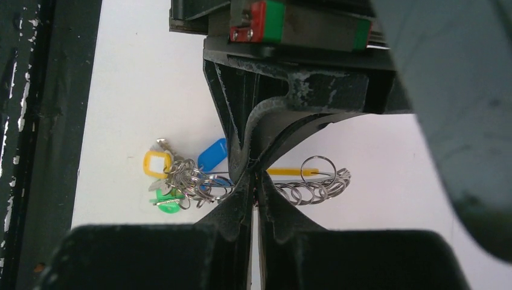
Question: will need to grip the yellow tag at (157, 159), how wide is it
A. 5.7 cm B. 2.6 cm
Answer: B

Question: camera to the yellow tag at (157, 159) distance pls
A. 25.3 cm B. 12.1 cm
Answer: A

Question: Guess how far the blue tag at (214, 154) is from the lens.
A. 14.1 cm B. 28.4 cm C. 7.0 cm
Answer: B

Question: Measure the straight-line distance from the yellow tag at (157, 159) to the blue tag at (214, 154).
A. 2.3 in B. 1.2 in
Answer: A

